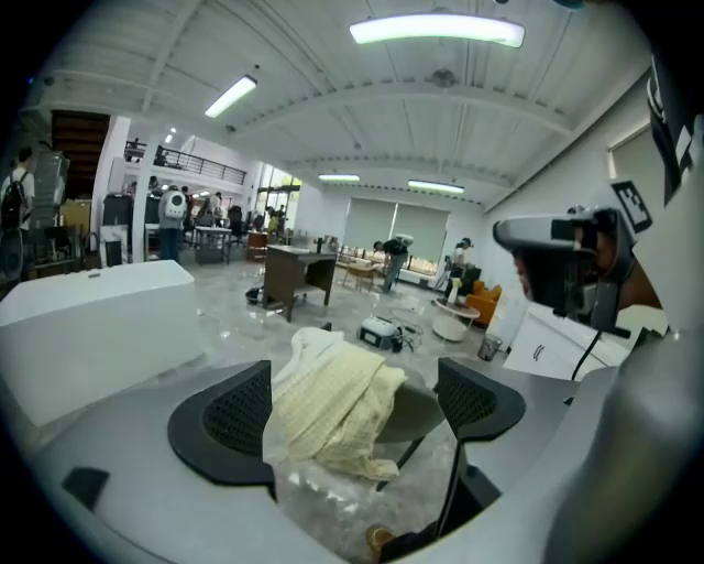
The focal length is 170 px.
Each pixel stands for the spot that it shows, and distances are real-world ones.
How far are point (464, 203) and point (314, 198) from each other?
192.40 inches

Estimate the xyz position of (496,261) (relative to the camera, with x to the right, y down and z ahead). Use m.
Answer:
(3.114, -0.437, 3.058)

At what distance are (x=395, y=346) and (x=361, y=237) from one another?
14.055ft

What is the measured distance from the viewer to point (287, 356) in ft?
3.913

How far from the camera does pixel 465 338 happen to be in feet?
6.954

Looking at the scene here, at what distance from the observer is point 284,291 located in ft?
5.294

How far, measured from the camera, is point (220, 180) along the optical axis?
4.264 m

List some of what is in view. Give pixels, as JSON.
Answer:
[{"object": "clothing", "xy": [329, 402]}, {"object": "chair seat", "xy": [417, 410]}]

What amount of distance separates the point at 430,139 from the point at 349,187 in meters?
3.376

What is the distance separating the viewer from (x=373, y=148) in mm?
2723

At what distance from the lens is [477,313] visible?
1.868 metres

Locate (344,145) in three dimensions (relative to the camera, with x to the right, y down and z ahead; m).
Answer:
(-0.238, -2.710, 2.792)

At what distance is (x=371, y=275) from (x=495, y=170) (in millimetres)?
3290

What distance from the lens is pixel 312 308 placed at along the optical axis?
2119mm

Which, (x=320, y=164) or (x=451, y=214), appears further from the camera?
(x=451, y=214)

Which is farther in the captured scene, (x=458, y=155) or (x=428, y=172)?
(x=428, y=172)

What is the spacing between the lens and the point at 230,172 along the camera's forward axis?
14.362ft

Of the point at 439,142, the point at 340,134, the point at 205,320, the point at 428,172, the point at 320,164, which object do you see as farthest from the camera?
the point at 320,164
